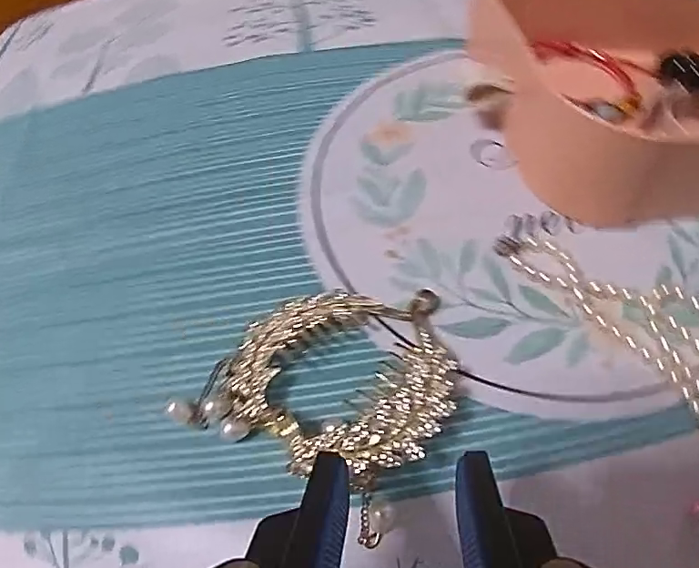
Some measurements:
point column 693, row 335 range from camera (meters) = 0.176
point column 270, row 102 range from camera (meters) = 0.262
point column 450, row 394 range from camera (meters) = 0.172
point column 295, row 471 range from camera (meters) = 0.149
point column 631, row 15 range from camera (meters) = 0.255
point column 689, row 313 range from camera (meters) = 0.181
